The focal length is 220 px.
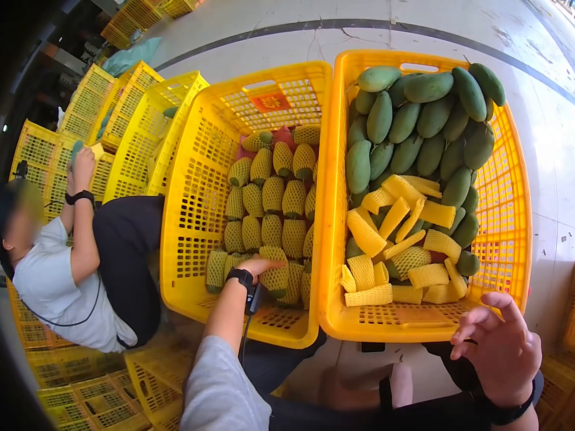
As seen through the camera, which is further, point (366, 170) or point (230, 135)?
point (230, 135)

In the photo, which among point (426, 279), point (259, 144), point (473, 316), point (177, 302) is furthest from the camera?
point (259, 144)

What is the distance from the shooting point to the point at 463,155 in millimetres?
396

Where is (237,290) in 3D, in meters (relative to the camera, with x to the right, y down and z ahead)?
(-0.090, 0.129, 0.365)

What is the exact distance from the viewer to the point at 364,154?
468mm

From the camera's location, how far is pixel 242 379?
0.775 ft

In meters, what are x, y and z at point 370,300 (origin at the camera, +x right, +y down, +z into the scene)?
(0.182, 0.192, 0.446)

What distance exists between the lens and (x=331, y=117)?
14.90 inches

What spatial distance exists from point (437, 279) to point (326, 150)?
38.7 cm

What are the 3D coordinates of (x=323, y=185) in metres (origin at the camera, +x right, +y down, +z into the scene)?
(0.060, -0.050, 0.367)

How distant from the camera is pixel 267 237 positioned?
25.76 inches

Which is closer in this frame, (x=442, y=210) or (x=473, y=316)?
(x=473, y=316)

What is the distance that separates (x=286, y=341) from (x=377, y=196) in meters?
0.368

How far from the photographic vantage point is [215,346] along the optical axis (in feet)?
0.807

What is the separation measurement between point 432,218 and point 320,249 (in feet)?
0.992

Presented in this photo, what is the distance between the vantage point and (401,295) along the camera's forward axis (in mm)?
470

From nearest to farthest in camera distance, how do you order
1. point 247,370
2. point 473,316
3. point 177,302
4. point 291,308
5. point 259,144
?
point 473,316, point 247,370, point 177,302, point 291,308, point 259,144

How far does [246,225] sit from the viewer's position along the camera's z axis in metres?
0.690

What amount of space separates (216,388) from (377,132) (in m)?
0.551

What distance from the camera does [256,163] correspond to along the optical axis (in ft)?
2.276

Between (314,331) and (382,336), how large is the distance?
0.376 ft

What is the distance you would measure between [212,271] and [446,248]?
0.640 meters

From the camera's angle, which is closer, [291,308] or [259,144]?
[291,308]
